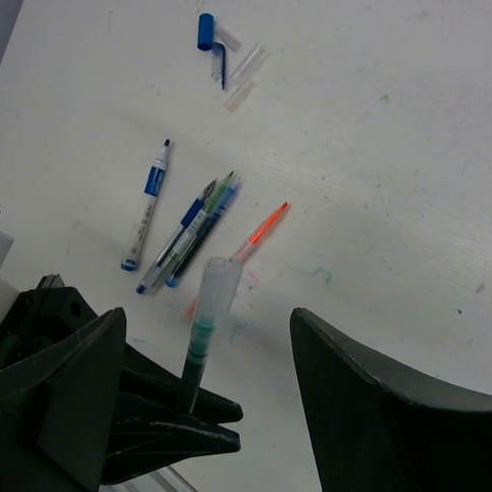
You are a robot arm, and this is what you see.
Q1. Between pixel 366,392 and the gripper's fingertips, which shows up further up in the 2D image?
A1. the gripper's fingertips

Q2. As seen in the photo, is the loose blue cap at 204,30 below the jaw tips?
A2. no

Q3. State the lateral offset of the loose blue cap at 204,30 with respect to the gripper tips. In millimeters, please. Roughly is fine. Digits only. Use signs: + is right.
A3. -6

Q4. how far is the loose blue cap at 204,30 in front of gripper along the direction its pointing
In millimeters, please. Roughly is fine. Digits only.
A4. 332

